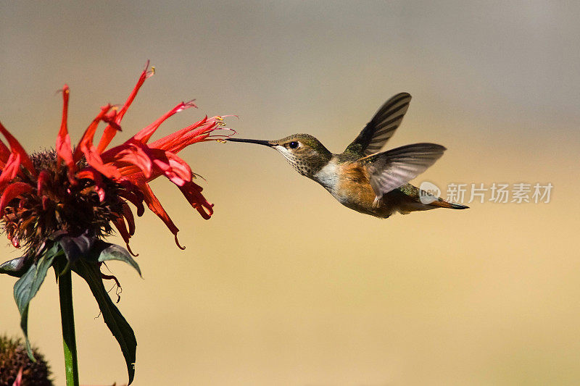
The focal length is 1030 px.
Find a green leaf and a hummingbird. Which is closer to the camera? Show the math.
Green leaf: pixel (109, 312), depth ≈ 31.5 cm
Hummingbird: pixel (368, 164), depth ≈ 39.2 cm
Comparison: 31.5 < 39.2
Answer: green leaf
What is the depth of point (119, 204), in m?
0.320
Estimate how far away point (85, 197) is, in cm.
31.3
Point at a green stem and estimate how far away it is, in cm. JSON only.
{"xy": [69, 328], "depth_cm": 30.5}
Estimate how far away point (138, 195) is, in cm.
33.1
